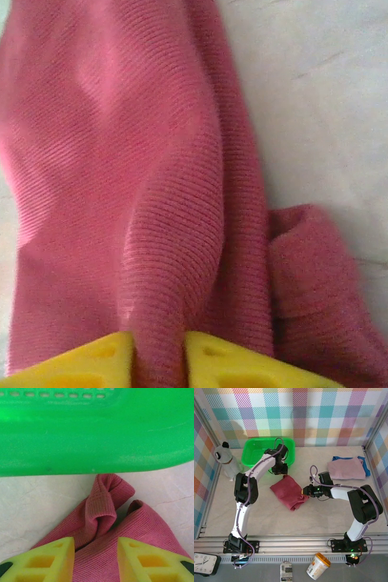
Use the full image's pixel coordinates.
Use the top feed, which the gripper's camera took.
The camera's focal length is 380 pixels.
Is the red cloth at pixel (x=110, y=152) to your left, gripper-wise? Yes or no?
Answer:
Yes.
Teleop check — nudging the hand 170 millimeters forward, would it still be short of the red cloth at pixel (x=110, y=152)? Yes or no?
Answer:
No.
